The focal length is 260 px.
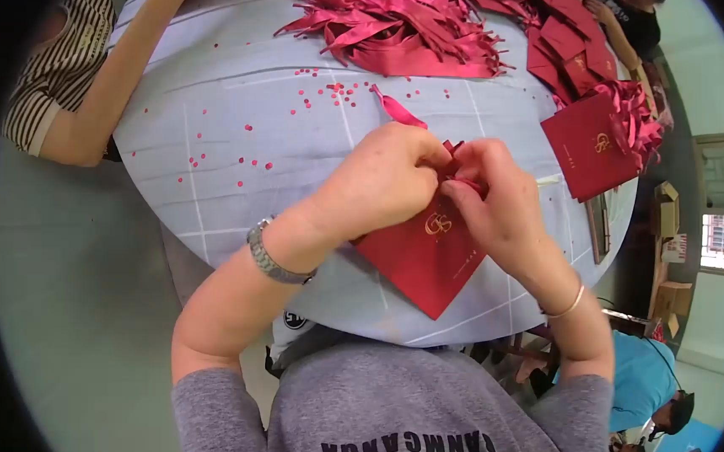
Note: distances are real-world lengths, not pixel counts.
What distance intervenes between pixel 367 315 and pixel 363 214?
14.6 centimetres

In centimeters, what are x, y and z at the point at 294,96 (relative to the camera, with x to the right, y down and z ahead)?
(-7.2, -13.3, 23.6)

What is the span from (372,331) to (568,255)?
0.340 metres

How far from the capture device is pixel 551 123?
30.3 centimetres

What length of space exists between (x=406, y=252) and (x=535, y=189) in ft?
0.424

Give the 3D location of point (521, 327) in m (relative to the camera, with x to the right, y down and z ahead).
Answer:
(0.228, 0.147, 0.300)

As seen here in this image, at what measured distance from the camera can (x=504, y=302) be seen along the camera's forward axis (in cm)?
29.7

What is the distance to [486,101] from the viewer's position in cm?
28.6

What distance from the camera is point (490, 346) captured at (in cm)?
123.3

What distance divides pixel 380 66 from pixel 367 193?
0.611 ft

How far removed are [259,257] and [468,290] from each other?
9.18 inches

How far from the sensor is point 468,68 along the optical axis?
27.4cm

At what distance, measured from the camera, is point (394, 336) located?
264mm

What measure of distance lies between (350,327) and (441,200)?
0.517 feet

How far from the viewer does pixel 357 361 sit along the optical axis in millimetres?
258

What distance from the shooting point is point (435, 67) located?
264 millimetres

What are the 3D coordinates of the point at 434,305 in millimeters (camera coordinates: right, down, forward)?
(79, 87, 265)

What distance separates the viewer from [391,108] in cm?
24.3
